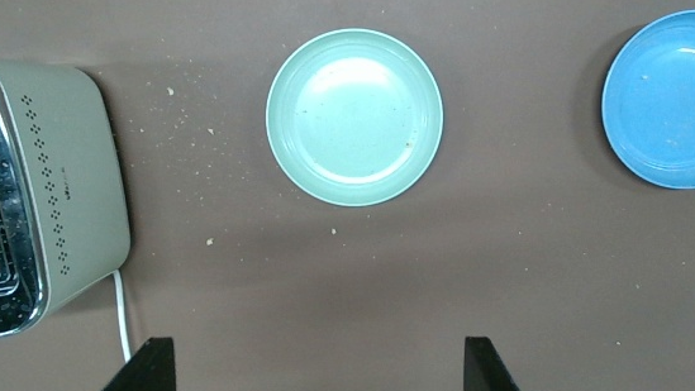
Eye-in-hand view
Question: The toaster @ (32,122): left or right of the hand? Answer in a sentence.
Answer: Measured against the claw, the toaster lies left.

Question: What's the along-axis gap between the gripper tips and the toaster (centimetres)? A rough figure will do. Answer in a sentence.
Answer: The forward distance from the fingertips along the approach axis to the toaster is 27cm.

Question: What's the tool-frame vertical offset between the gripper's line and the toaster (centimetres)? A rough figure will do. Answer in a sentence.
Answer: In the wrist view, the vertical jog that puts the tool tip in line with the toaster is 7cm up.

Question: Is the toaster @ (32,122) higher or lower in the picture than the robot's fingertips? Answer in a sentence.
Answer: The toaster @ (32,122) is higher in the picture.

